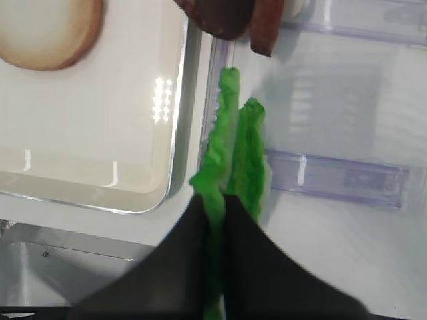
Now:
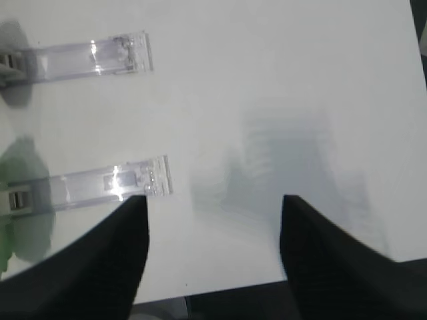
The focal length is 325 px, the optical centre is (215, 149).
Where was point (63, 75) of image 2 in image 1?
[342, 32]
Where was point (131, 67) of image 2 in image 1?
out of view
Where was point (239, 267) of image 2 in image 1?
out of view
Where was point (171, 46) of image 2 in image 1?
out of view
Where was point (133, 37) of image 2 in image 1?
out of view
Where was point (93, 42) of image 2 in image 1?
out of view
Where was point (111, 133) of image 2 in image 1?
[375, 121]
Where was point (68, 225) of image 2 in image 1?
[291, 208]
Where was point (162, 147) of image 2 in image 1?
out of view
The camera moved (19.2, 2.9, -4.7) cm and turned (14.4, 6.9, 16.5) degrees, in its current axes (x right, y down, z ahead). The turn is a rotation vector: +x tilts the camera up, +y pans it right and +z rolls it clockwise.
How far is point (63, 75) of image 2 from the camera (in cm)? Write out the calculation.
Match in image 1: (342, 32)
Lens distortion: small
With the camera's turn undone = (342, 32) rotated by (-14.4, -6.9, -16.5) degrees = (269, 97)
Disparity in x = 269 − 63 = 206 px
Pixels from centre = 269 − 215 = 54 px
Depth = (focal length × move right − pixels from centre × move ahead) / disparity = (325 × 19.2 − 54 × (-4.7)) / 206 = (6240 − (-253.8)) / 206 = 6493.8 / 206 = 31.5 cm
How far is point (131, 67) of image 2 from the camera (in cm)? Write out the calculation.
Match in image 1: out of view, so can't triangulate
Depth ≈ 31.9 cm
